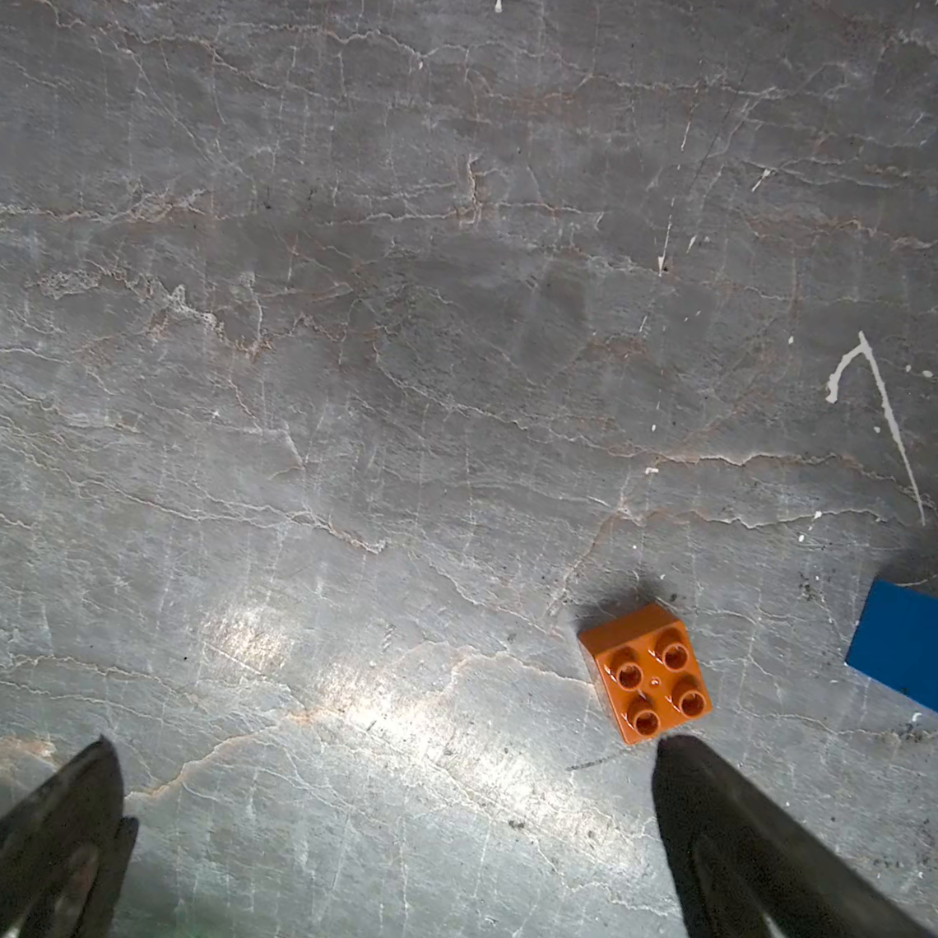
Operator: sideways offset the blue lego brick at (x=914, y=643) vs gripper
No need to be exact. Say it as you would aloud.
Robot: right seventeen centimetres
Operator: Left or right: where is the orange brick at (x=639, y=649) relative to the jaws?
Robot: right
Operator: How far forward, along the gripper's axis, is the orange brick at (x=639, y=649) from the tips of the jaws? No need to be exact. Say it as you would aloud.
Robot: eight centimetres
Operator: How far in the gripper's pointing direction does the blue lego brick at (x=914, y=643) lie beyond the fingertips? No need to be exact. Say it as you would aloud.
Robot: eight centimetres
